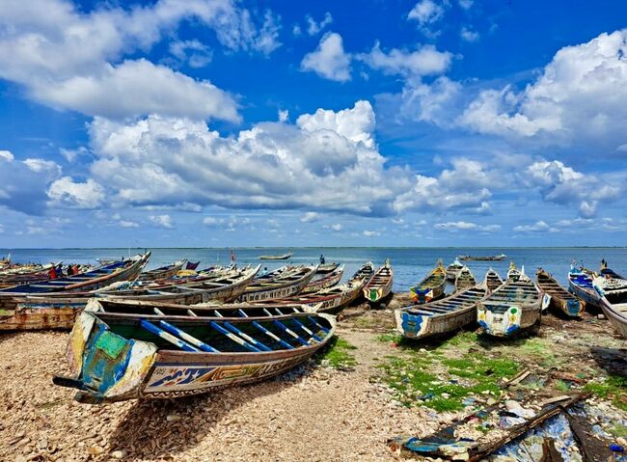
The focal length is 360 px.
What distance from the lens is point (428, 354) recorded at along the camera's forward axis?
15.0 meters

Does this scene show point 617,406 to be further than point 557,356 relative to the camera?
No

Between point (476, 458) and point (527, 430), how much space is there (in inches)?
78.3

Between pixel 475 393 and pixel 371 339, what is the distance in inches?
278

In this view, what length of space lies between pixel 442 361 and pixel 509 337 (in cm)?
442

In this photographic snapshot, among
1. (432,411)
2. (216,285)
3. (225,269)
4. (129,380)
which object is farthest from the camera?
(225,269)

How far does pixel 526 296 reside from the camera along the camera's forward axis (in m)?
21.1

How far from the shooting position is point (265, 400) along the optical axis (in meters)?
9.82

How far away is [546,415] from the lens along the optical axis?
8984mm

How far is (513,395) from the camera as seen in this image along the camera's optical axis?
1086cm

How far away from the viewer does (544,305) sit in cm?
2009

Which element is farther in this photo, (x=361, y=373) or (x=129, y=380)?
(x=361, y=373)

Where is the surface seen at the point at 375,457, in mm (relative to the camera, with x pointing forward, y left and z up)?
(7637, -1331, -4849)

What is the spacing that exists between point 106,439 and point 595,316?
2720 cm

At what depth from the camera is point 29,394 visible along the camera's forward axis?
9602 mm

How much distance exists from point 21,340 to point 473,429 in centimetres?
1605

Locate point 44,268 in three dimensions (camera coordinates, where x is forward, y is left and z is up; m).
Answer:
(42.53, 32.01, -4.48)

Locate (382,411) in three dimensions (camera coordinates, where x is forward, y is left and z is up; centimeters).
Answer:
(983, -190, -497)

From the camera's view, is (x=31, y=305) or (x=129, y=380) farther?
(x=31, y=305)

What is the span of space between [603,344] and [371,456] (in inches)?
577

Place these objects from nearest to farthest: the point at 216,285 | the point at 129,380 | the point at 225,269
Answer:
the point at 129,380 → the point at 216,285 → the point at 225,269

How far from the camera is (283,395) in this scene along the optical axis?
1039cm

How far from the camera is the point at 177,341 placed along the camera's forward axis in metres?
8.71
